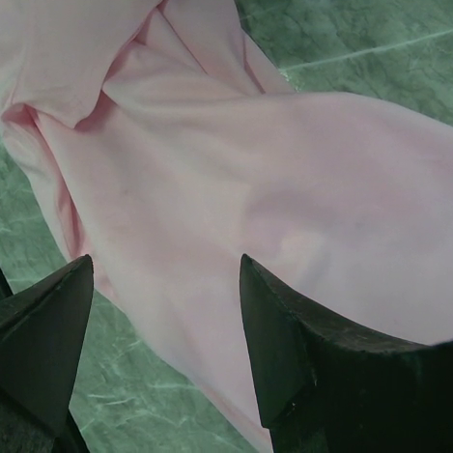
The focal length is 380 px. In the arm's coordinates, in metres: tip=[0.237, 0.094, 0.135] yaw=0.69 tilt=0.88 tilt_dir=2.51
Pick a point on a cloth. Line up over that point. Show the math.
Cloth: at (173, 157)
Where the gripper would land: (216, 242)
Offset right in the image ≈ -0.032 m
Offset up in the image ≈ 0.057 m
Image right, in the arm's axes = (cos(yaw), sin(yaw)) = (cos(0.69), sin(0.69)) = (0.771, 0.637)
Image up, in the arm's axes = (-sin(yaw), cos(yaw)) = (-0.637, 0.771)
Move = offset right × image right + offset up × image up = -0.032 × (0.771, 0.637) + 0.057 × (-0.637, 0.771) = (-0.061, 0.024) m
Goal = tip + move = (0.237, 0.094) + (-0.061, 0.024) = (0.176, 0.118) m
Distance to move = √((-0.061)² + 0.024²) = 0.066 m
Lined up already (within 0.02 m)? 0.066 ≥ 0.02, so no
